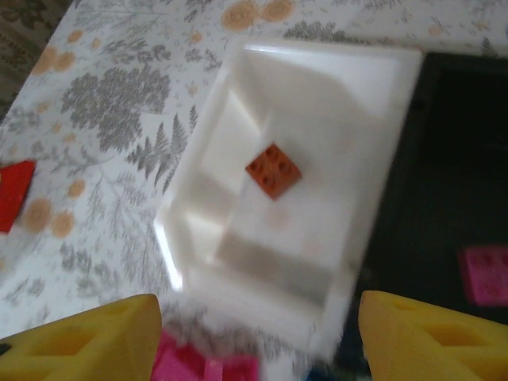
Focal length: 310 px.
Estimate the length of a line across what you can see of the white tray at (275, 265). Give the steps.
Actual span ≈ 11.9 cm
Edges: (186, 150), (376, 206)
Apparent span = sqrt((376 - 186)^2 + (206 - 150)^2) = 198 px
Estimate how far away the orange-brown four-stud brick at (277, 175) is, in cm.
23.8
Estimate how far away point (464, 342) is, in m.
0.069
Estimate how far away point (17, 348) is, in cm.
6.2
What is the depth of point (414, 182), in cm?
22.1
